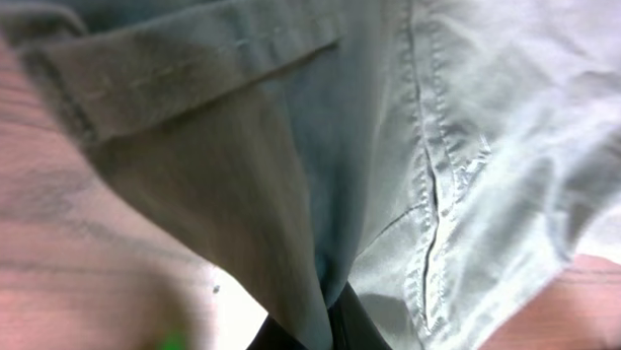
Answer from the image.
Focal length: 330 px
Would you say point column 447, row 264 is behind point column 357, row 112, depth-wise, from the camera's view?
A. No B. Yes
B
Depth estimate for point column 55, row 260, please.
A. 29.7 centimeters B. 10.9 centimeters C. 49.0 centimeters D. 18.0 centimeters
D
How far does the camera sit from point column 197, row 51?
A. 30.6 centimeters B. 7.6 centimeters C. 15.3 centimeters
C
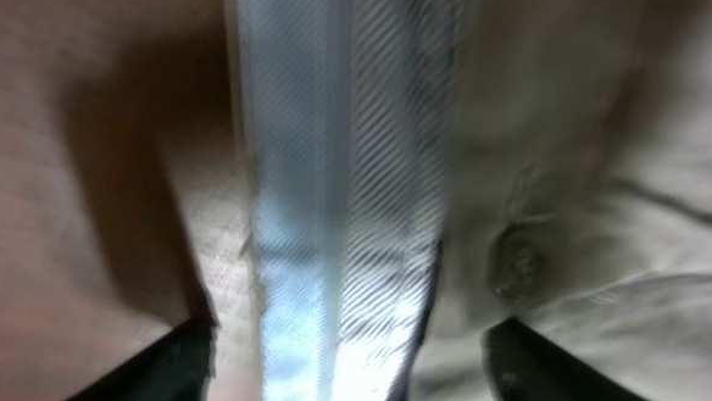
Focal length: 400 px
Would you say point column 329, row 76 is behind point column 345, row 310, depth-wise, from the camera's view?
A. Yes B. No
B
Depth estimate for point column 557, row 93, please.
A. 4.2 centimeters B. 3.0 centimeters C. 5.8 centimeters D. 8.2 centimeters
D
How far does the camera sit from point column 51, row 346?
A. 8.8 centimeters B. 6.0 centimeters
A
